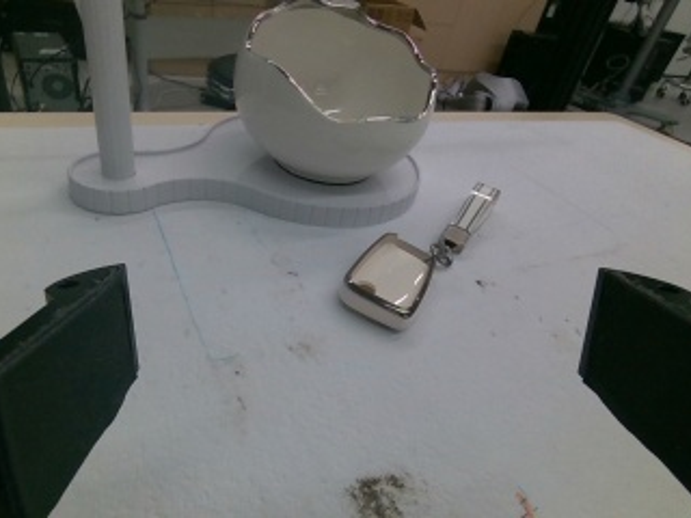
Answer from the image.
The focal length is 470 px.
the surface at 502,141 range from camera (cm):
51.7
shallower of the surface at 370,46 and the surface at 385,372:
surface at 385,372
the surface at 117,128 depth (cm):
26.3
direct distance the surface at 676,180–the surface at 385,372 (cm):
47.4
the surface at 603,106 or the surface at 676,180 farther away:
surface at 603,106
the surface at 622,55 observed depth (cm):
344.2
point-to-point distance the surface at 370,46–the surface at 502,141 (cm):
22.7
